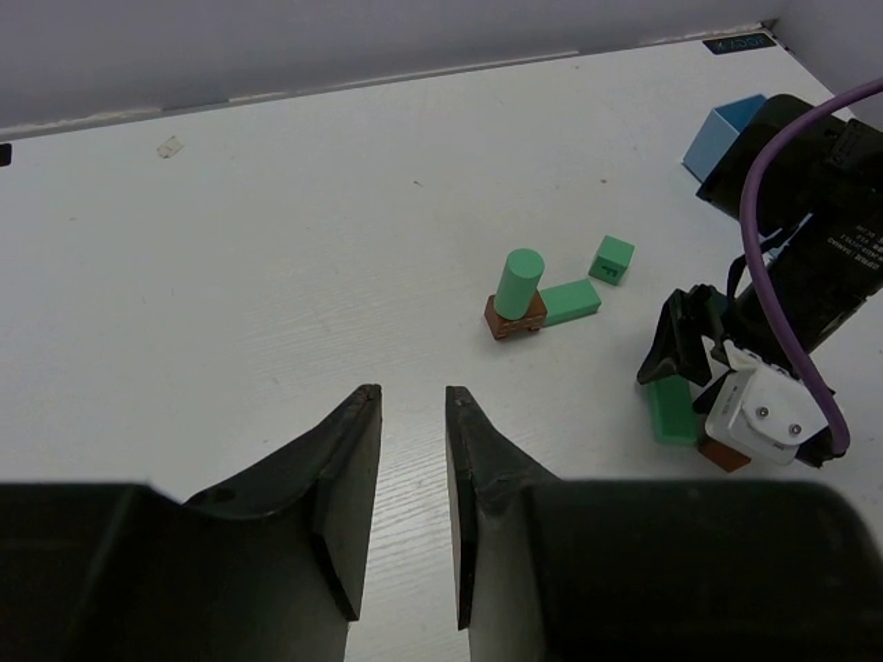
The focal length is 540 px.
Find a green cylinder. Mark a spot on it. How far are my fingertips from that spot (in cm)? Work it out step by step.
Where the fingertips would meet: at (411, 397), depth ≈ 14.9 cm
Green cylinder: at (526, 265), depth ≈ 41.2 cm
Ahead = object depth − fingertip depth = 41.2 − 14.9 = 26.3 cm
Right of the fingertips ≈ 7.8 cm
Down from the fingertips ≈ -7.1 cm
Total distance = √(ahead² + right² + down²) = √(26.3² + 7.8² + (-7.1)²) = 28.3 cm
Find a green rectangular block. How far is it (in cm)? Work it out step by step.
Position in the image: (569, 302)
Edge pixels: (564, 285), (574, 319)
Span in the image = √((574 − 564)² + (319 − 285)²) = 35 px
Physical span ≈ 3.3 cm
Depth = focal length × physical span ÷ span in the image = 540 × 3.3 ÷ 35 = 50.9 cm
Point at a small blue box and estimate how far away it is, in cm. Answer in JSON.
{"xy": [725, 123], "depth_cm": 55.1}
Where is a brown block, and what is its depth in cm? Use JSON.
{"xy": [531, 323], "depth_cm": 47.2}
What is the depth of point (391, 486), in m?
0.409
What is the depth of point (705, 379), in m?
0.347
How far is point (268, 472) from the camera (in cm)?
8.6
